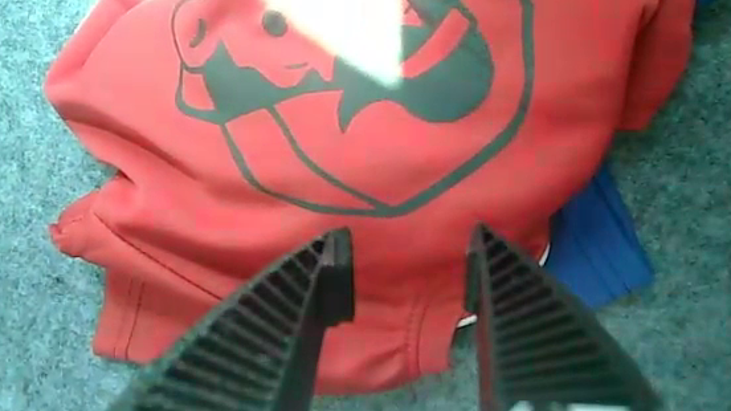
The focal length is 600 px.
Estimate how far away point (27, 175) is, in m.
0.288
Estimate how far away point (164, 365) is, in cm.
8.9
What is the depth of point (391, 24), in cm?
21.4
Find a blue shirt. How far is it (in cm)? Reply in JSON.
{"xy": [604, 252], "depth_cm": 23.8}
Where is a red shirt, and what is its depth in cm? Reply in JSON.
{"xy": [359, 119], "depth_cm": 20.7}
